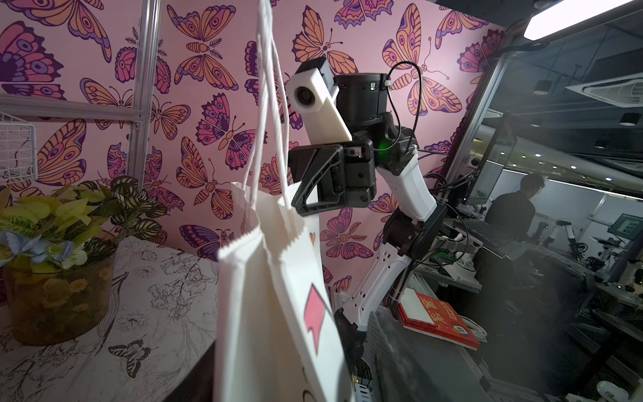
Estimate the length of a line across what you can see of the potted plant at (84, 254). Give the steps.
Real span ≈ 29.9 cm
Edges: (78, 185), (92, 327)
Span in pixels = √((92 − 78)² + (327 − 185)²) = 143 px
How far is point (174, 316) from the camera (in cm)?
57.4
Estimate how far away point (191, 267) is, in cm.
74.7
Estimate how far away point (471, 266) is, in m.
1.218
